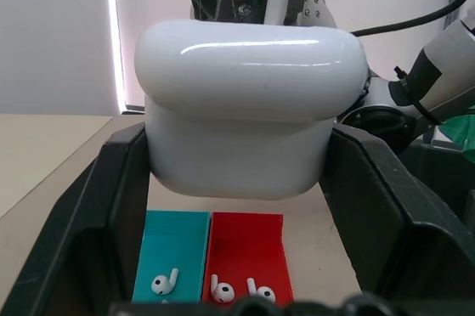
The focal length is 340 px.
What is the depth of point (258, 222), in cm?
33.2
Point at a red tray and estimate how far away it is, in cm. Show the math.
Pixel: (255, 262)
Edges: (206, 257), (285, 260)
Span in pixels = √((285 - 206)² + (260 - 257)²) = 79 px
Physical span ≈ 7.3 cm
Depth = focal length · physical span / span in pixels = 340 · 7.3 / 79 = 31.4 cm
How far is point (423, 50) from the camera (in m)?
0.31
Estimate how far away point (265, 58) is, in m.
0.07
